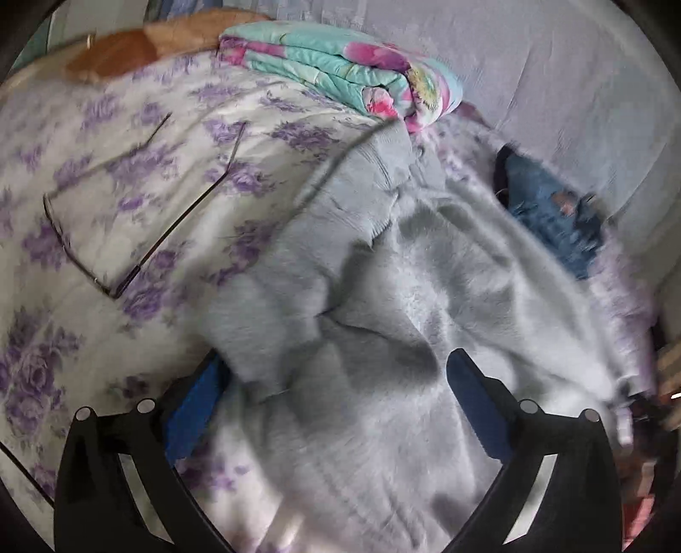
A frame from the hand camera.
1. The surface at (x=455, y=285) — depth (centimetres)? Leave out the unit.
14.2
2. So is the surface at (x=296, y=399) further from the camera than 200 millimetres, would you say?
Nope.
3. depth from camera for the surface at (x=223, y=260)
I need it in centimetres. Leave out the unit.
12.1
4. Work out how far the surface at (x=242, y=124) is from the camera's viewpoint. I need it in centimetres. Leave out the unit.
20.1
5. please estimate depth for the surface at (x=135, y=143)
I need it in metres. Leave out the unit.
0.147
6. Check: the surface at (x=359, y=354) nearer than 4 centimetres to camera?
Nope.
